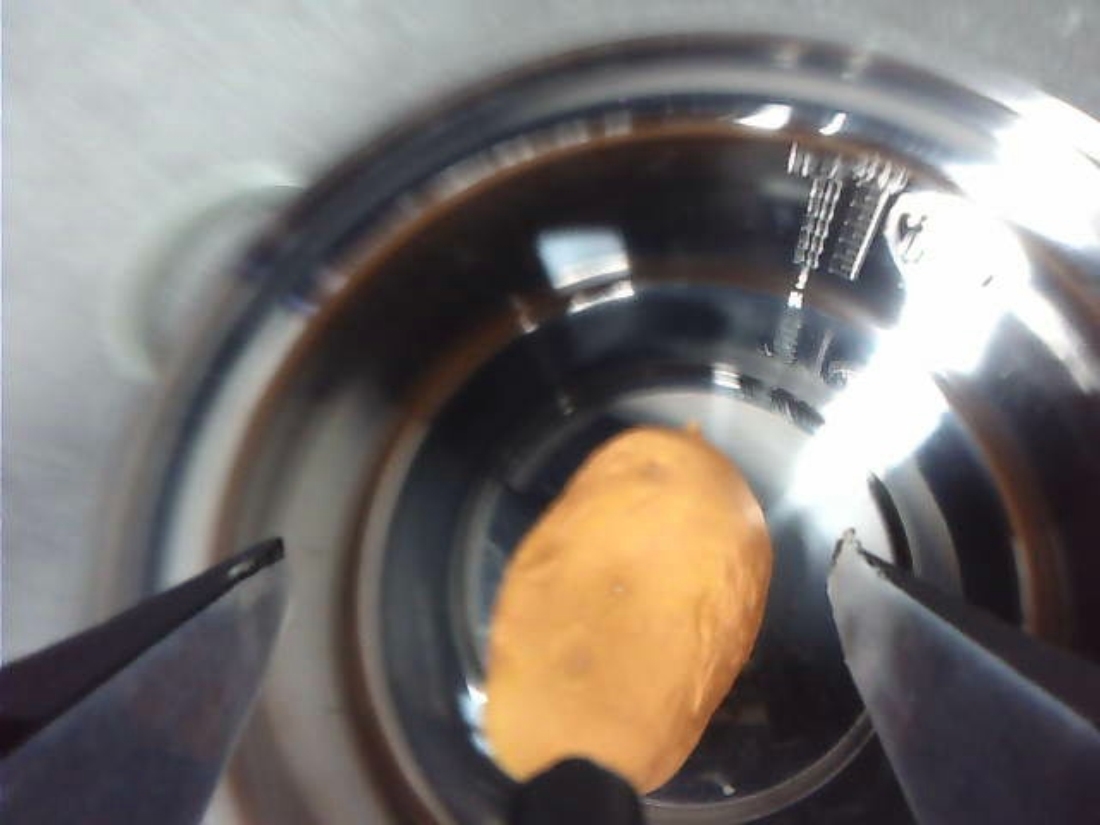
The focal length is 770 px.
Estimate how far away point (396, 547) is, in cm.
22.9
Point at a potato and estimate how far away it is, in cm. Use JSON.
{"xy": [628, 611], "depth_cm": 16.9}
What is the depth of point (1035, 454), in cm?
18.3
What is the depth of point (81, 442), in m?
0.326
